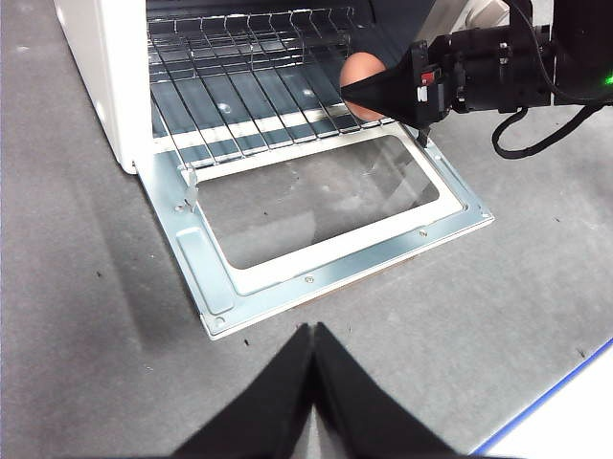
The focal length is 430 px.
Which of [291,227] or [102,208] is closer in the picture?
[102,208]

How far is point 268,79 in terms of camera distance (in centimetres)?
47.5

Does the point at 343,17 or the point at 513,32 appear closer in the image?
the point at 513,32

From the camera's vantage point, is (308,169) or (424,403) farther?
(308,169)

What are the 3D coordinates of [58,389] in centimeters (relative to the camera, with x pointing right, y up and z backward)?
(-16.8, -10.5, -28.7)

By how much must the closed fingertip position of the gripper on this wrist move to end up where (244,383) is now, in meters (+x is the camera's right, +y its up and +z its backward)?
(-0.052, -0.084, -0.199)

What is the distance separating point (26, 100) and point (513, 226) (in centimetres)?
50.8

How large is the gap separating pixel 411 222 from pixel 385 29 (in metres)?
0.204

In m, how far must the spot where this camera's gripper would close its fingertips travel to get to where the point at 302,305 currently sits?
0.248

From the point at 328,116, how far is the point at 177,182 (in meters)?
0.188

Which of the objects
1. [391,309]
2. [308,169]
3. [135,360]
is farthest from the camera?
[308,169]

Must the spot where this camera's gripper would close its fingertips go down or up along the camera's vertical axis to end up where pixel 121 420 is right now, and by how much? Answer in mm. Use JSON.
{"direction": "down", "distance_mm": 96}

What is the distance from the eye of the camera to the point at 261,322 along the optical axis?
350 mm

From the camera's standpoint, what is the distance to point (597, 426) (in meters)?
0.384

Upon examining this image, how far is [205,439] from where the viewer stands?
0.071 m

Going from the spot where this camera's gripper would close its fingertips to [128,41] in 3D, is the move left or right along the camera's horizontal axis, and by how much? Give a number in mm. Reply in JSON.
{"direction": "left", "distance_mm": 111}

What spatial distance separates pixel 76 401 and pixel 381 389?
277 millimetres

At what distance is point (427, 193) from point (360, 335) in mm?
185

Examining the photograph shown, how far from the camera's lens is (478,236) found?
0.468m

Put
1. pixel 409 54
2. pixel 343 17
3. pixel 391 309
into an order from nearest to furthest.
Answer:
pixel 409 54, pixel 391 309, pixel 343 17

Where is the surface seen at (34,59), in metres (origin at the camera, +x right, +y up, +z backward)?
(-0.273, 0.167, -0.425)

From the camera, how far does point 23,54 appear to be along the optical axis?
425mm

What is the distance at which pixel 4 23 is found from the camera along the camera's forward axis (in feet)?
1.441

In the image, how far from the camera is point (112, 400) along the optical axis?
0.293 m

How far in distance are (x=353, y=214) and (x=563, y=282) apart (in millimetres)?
239

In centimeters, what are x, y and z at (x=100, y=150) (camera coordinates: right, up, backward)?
(-19.2, 7.2, -39.3)

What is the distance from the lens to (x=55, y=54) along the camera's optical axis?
0.435 meters
